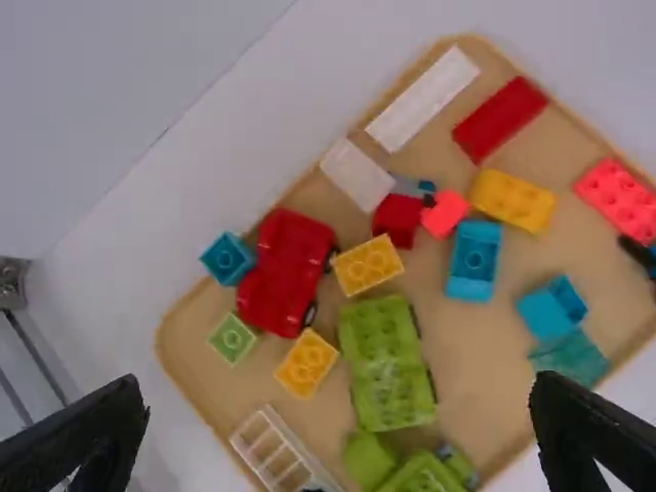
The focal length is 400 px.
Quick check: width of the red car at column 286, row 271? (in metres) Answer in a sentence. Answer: The red car at column 286, row 271 is approximately 0.052 m in width.
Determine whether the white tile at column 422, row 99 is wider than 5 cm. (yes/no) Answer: no
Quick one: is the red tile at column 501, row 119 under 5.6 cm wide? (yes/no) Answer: yes
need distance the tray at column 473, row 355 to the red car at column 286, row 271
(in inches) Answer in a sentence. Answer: The straight-line distance between the tray at column 473, row 355 and the red car at column 286, row 271 is 6.2 in.
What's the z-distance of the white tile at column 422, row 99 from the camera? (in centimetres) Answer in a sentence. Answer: The white tile at column 422, row 99 sits 32.3 cm from the camera.
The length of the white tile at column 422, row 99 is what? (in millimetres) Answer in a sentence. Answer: The estimate for the length of the white tile at column 422, row 99 is 99 mm.
